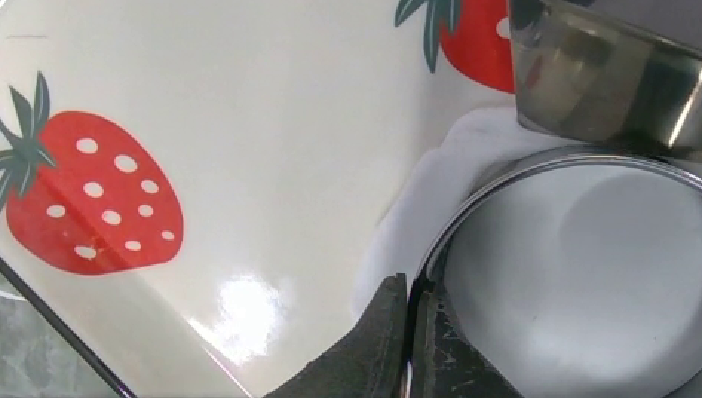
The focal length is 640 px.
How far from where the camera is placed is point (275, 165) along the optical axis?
0.181 meters

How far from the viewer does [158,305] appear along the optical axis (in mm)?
204

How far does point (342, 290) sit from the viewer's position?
0.603ft

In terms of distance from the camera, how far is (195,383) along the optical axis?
20.8cm

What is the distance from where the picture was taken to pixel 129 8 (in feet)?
0.597

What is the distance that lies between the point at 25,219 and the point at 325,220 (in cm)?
9.5

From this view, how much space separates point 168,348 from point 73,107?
0.076 meters

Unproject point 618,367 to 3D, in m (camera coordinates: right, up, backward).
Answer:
(0.067, -0.042, -0.152)

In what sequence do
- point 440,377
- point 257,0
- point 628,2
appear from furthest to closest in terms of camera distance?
point 257,0 > point 628,2 > point 440,377

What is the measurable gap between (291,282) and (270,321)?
0.015 m

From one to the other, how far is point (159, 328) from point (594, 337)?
0.130m

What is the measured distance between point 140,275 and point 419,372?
0.134 m

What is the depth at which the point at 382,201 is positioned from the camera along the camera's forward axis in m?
0.174

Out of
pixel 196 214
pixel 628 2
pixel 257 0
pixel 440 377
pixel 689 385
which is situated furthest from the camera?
pixel 196 214

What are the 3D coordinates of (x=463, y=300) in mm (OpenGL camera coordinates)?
(29, -26, -159)

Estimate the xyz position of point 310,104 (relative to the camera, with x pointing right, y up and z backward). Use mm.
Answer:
(-10, 25, -174)

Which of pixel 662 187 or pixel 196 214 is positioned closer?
pixel 662 187

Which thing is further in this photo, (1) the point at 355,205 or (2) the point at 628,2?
(1) the point at 355,205

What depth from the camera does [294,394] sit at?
82 millimetres

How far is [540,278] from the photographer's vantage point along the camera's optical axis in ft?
0.504

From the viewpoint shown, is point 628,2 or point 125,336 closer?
point 628,2

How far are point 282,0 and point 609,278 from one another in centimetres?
10.8

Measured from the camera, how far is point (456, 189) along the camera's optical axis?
158 millimetres
